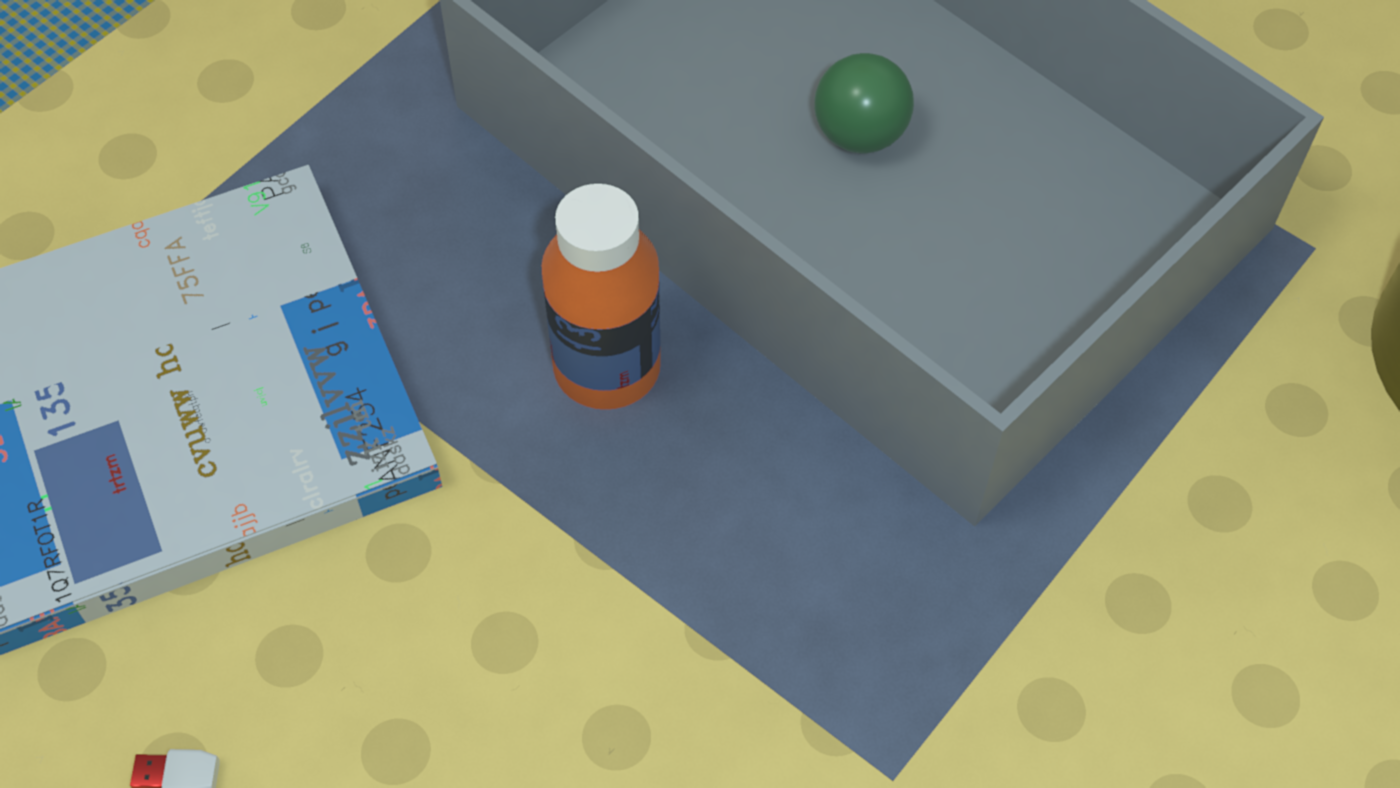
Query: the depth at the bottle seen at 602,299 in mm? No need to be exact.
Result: About 692 mm
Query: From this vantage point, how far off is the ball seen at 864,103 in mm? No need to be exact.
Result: About 786 mm
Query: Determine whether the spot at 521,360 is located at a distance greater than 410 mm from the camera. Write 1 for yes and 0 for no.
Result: 1
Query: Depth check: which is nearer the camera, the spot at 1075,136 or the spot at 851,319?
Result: The spot at 851,319
